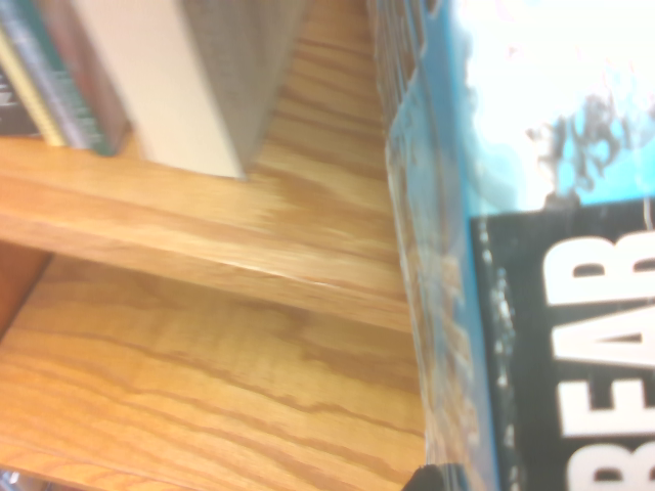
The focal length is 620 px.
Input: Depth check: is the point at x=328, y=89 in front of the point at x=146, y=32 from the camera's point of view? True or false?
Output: False
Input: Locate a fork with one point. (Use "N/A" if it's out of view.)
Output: N/A
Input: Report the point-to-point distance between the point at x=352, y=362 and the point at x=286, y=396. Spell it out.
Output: Three inches
